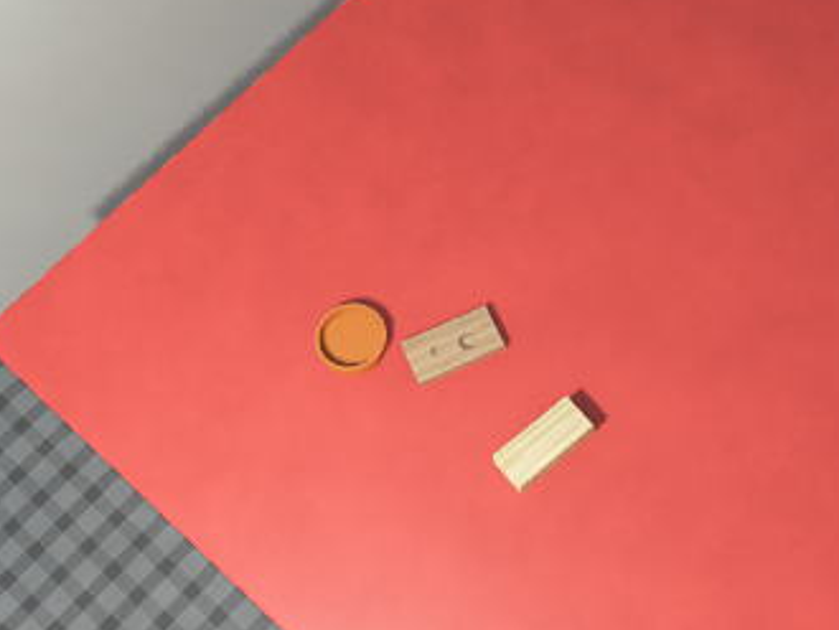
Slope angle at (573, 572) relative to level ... 0 deg
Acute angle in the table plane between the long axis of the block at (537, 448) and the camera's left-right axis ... 38 deg
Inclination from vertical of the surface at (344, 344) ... 90 deg
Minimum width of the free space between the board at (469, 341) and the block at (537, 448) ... 6.1cm
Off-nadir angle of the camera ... 23 deg
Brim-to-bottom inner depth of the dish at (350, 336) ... 1.0cm
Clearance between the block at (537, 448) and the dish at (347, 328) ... 11.4cm
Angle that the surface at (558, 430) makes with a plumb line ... 89 deg
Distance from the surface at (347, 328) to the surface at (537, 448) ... 17.2cm
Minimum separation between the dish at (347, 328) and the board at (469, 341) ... 1.0cm
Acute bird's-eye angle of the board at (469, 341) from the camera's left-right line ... 23 deg
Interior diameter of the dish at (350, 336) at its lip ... 4.6cm
